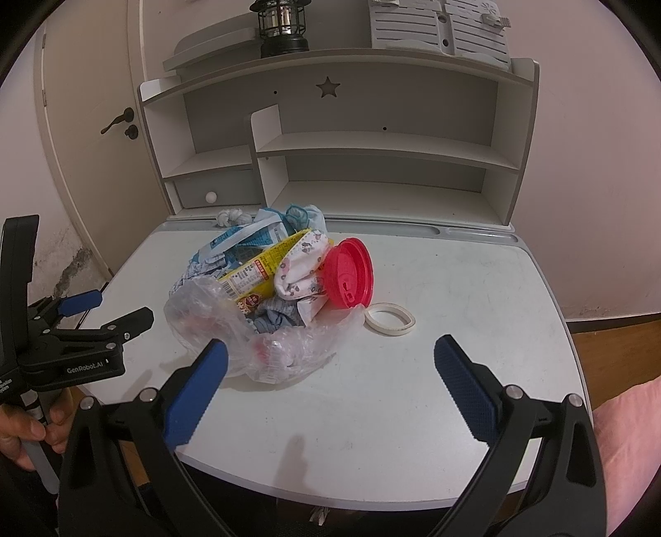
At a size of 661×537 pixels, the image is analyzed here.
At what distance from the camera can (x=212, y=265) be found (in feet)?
1.002

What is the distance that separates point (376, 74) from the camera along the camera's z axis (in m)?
0.391

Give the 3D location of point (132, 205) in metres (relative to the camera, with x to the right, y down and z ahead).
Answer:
(-0.800, -0.268, 0.768)

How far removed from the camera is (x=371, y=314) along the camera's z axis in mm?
293

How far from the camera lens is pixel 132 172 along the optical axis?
26.33 inches

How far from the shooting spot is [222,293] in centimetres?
18.0

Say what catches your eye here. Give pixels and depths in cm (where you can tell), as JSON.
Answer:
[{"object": "crumpled clear plastic bag", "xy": [231, 326]}, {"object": "white patterned cloth", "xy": [302, 264], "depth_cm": 24.9}]

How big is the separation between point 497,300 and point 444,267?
9.3cm

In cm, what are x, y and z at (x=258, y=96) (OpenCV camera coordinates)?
(-16.0, -38.8, 44.8)

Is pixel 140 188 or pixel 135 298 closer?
pixel 135 298

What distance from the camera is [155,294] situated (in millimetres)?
337

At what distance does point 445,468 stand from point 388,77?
0.611 metres

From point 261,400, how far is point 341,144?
1.300 ft

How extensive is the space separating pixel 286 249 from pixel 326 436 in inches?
7.39

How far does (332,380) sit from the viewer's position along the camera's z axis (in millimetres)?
237

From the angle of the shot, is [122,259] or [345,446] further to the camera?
[122,259]

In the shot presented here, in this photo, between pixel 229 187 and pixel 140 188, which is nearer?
pixel 229 187

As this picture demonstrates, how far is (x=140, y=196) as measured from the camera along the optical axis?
0.738 m
